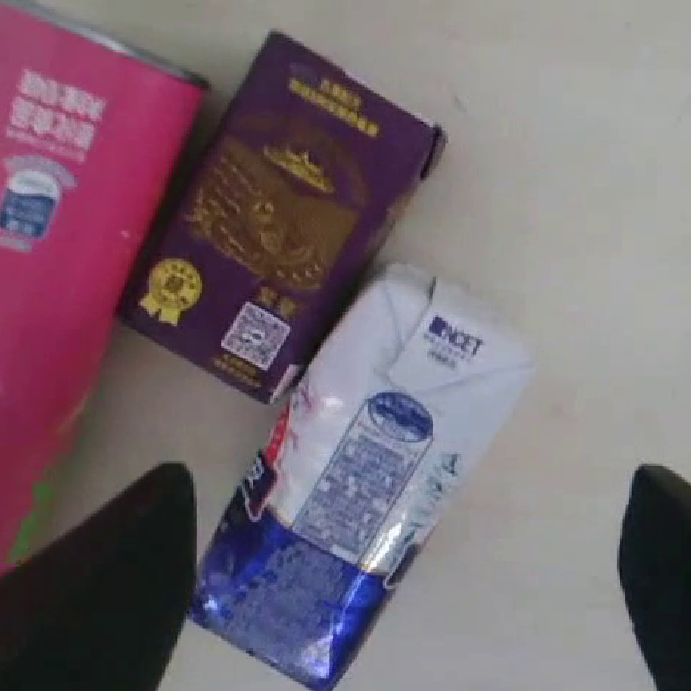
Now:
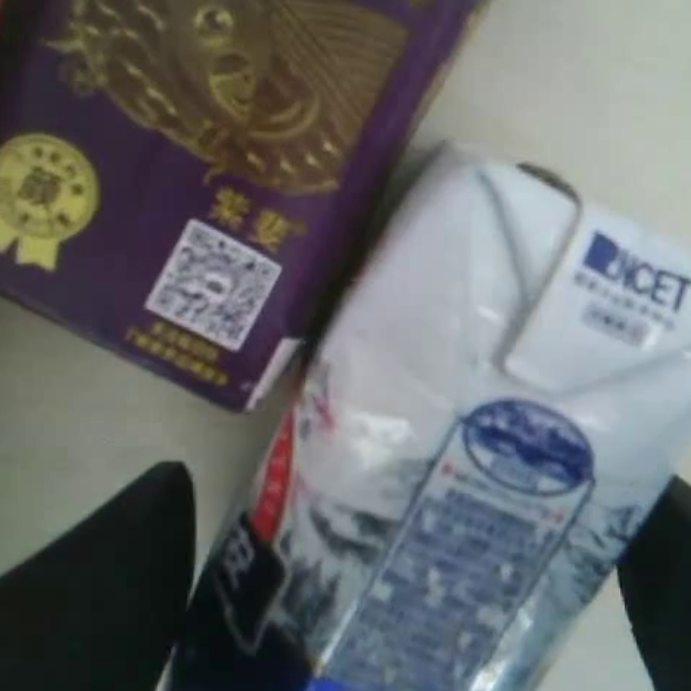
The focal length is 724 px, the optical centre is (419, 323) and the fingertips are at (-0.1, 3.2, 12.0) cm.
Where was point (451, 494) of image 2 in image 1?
[361, 437]
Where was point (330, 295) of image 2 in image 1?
[316, 342]
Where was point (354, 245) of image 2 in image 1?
[333, 316]
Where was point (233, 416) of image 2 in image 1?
[262, 405]
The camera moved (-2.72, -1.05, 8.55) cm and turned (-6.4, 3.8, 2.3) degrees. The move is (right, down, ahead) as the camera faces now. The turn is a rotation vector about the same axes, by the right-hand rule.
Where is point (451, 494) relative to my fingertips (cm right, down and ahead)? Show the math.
Same point in image 1: (361, 437)
Lens distortion: small
With the camera's turn undone = (361, 437) rotated by (6.4, -3.8, -2.3) degrees = (316, 359)
Shift in x = 316 − 451 = -135 px
Pixels from centre = 316 − 419 = -103 px
Depth = (focal length × move right − pixels from centre × move ahead) / shift = (724 × (-2.72) − (-103) × 8.55) / (-135) = (-1969.28 − (-880.65)) / (-135) = -1088.63 / (-135) = 8.1 cm
Right of the camera = (x − centre x) × depth / focal length = (451 − 419) × 8.1 / 724 = 0.4 cm
Down from the camera = (y − centre y) × depth / focal length = (494 − 323) × 8.1 / 724 = 1.9 cm
Offset = (right, down, depth) − fingertips = (0.4, 1.9, 8.1) − (-0.1, 3.2, 12.0) = (0.5, -1.3, -3.9) cm
Would closing now pinch that exact spot? no
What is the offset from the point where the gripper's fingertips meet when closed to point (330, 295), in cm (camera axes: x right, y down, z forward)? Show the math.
Same point in image 1: (316, 342)
Lens distortion: small
With the camera's turn undone = (316, 342) rotated by (6.4, -3.8, -2.3) degrees = (265, 266)
Shift in x = 265 − 330 = -65 px
Pixels from centre = 265 − 419 = -154 px
Depth = (focal length × move right − pixels from centre × move ahead) / shift = (724 × (-2.72) − (-154) × 8.55) / (-65) = (-1969.28 − (-1316.7)) / (-65) = -652.58 / (-65) = 10.0 cm
Right of the camera = (x − centre x) × depth / focal length = (330 − 419) × 10.0 / 724 = -1.2 cm
Down from the camera = (y − centre y) × depth / focal length = (295 − 323) × 10.0 / 724 = -0.4 cm
Offset = (right, down, depth) − fingertips = (-1.2, -0.4, 10.0) − (-0.1, 3.2, 12.0) = (-1.1, -3.6, -2.0) cm
Would closing now pinch that exact spot? no
